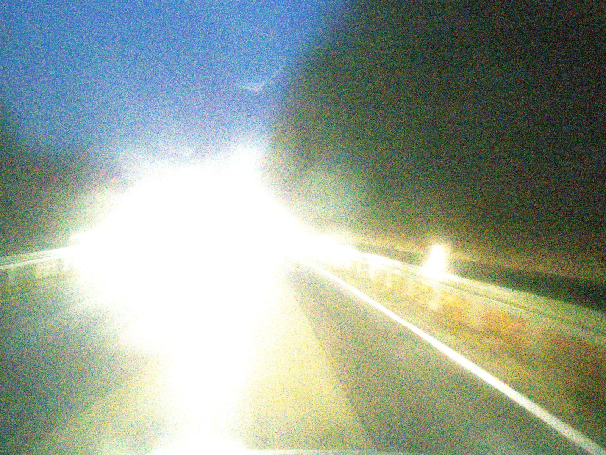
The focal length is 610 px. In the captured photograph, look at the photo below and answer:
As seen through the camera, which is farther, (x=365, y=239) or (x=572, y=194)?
(x=365, y=239)

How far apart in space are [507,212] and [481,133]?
674 cm

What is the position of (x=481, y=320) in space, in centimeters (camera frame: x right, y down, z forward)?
(279, 137, 961)

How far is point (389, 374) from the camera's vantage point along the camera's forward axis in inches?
247

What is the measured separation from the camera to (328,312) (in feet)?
35.5

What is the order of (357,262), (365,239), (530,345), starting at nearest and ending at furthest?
(530,345), (357,262), (365,239)

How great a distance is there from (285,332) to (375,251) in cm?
1336

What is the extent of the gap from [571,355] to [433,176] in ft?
56.8

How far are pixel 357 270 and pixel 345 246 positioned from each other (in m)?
8.53

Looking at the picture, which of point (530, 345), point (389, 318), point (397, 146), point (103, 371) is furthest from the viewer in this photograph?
point (397, 146)

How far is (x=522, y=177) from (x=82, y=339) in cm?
1200

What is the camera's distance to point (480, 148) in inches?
740

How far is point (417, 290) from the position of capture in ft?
44.6

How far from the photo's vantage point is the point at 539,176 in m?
14.9

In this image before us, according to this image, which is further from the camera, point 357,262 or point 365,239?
point 365,239

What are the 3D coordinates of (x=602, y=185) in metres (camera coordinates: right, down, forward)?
(5.42, -0.72, 11.24)

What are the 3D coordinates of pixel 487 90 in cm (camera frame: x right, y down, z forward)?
(568, -402, 1899)

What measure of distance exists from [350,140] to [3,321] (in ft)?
88.1

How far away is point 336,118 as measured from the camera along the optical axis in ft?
118

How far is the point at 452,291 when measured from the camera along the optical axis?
11514mm

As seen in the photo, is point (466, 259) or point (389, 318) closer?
point (389, 318)

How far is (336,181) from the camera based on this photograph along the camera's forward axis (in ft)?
151

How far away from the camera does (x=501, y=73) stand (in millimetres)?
18312
